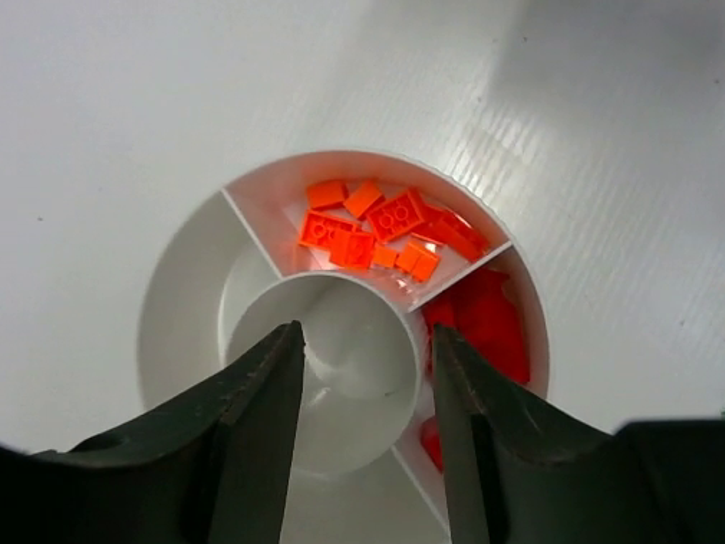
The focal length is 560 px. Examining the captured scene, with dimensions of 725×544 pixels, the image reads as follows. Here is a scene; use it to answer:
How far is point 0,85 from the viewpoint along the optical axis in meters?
0.323

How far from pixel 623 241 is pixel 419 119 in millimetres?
119

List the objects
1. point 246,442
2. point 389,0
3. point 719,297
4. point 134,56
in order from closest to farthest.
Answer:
point 246,442 < point 719,297 < point 389,0 < point 134,56

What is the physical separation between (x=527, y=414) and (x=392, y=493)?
0.138m

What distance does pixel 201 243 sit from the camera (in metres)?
0.226

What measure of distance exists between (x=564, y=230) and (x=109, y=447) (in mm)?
247

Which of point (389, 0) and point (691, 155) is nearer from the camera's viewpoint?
point (691, 155)

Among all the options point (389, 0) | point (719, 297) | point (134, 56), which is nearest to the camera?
point (719, 297)

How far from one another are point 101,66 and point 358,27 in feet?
0.471

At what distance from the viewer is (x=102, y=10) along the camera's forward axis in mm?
313

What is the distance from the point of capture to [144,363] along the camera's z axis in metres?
0.219

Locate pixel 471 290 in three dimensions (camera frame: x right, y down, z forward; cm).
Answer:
(4.5, 0.8, 23.2)

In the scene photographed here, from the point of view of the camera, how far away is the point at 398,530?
199 millimetres

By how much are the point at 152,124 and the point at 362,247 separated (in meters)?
0.147

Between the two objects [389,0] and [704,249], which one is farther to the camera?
[389,0]

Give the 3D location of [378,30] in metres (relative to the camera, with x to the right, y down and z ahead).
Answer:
(0.008, -0.125, 0.290)

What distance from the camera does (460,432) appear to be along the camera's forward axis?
0.088 meters

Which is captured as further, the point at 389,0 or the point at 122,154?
the point at 122,154

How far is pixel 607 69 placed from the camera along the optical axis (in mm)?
272

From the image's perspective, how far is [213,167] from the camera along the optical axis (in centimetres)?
30.4

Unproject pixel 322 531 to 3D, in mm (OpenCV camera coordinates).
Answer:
(-14, 95, 206)

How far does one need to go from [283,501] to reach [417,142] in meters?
0.209

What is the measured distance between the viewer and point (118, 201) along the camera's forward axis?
31.2cm
